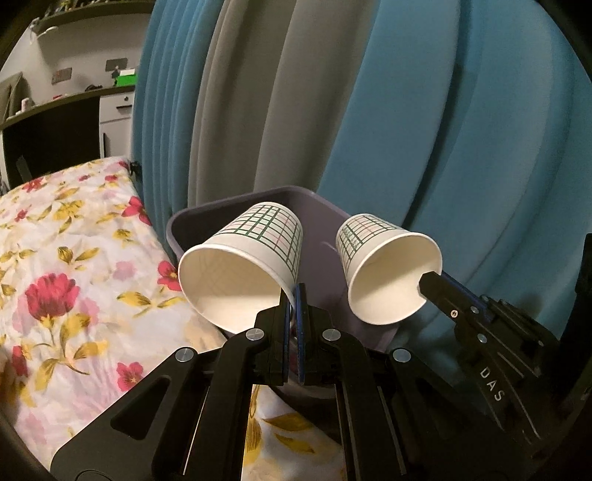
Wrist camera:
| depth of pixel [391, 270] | 0.16 metres |
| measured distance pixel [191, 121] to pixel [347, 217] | 0.37 metres |
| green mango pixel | Can't see any green mango |
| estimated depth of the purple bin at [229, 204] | 0.27 metres |
